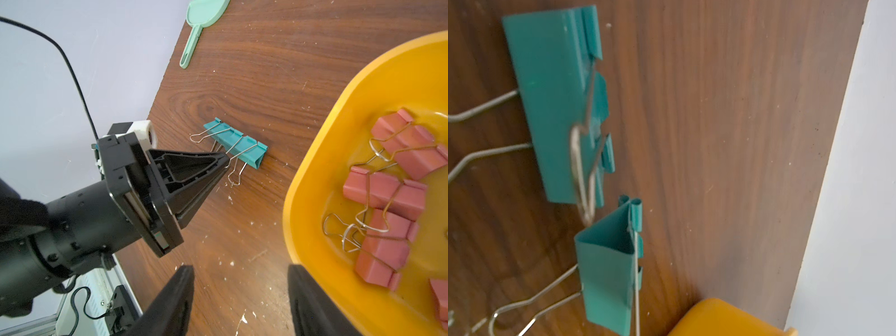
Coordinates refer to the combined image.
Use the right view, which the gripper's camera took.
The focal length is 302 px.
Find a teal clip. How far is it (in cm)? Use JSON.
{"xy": [606, 277], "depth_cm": 10.8}
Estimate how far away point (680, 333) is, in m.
0.205
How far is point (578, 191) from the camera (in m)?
0.094
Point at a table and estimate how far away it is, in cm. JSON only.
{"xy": [738, 80], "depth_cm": 18.3}
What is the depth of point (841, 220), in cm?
49.5
